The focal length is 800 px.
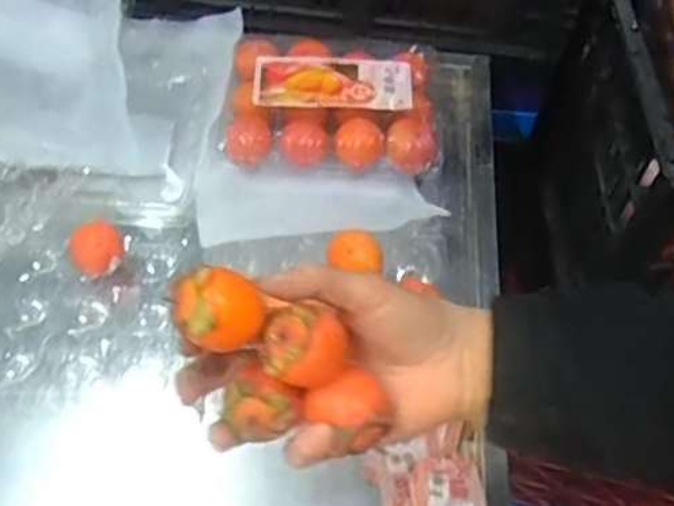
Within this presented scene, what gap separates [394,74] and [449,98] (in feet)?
0.31

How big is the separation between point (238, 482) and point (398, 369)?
0.21 meters

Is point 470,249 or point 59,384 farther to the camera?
point 470,249

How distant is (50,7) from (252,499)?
15.84 inches

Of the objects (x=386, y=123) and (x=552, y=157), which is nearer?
(x=386, y=123)

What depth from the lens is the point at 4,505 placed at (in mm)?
565

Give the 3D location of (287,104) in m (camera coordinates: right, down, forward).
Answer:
(-0.042, -0.126, 0.672)

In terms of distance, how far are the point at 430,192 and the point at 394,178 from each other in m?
0.03

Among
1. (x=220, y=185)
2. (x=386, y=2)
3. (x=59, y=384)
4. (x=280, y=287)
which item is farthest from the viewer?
(x=386, y=2)

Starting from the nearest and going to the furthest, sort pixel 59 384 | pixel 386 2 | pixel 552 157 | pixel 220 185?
pixel 59 384, pixel 220 185, pixel 386 2, pixel 552 157

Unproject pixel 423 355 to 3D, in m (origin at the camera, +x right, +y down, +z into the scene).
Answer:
(0.045, 0.054, 0.414)

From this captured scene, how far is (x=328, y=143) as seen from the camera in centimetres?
67.6

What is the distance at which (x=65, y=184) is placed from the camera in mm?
664

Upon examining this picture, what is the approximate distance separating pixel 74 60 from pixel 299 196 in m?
0.21

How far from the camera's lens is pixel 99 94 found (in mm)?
634

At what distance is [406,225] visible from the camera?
0.64 metres

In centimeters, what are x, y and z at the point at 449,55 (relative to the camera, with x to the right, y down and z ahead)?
(10.8, -19.0, 76.4)

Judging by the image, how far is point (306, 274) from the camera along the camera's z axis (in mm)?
387

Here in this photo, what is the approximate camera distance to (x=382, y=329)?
0.41 m

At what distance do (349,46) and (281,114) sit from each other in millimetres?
138

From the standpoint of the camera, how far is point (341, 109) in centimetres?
69.4

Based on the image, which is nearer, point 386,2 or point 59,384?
point 59,384

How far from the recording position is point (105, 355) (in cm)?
60.2
